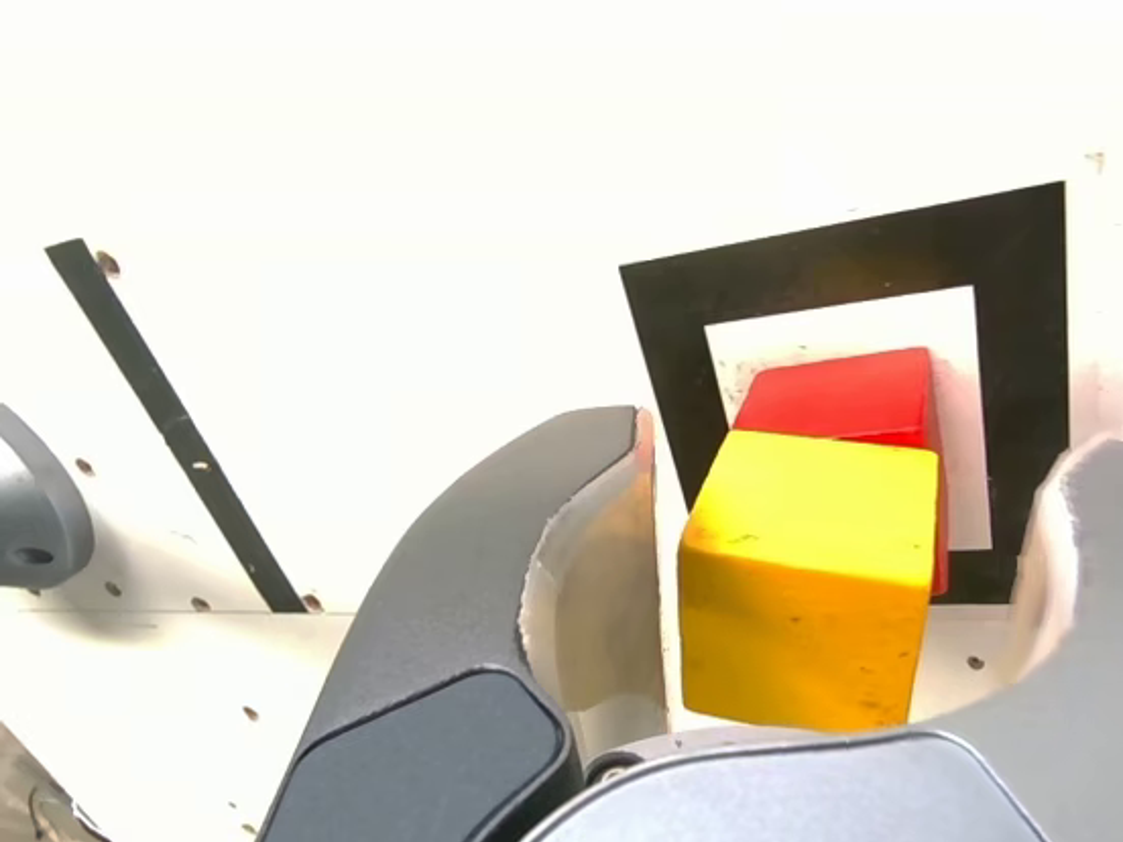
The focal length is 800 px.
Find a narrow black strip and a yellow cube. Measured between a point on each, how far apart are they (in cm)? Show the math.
Narrow black strip: pixel (173, 428), depth: about 27.8 cm
Yellow cube: pixel (810, 578), depth: about 12.5 cm
Difference across the image: about 19.6 cm
Depth difference = 27.8 - 12.5 = 15.3 cm
Straight-line distance = sqrt(difference across the image^2 + depth difference^2) = sqrt(19.6^2 + 15.3^2) = 24.9 cm
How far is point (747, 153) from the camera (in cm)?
17.1
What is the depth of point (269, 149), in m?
0.207
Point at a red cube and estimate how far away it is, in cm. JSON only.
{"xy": [845, 393], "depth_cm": 17.3}
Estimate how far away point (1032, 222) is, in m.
0.161
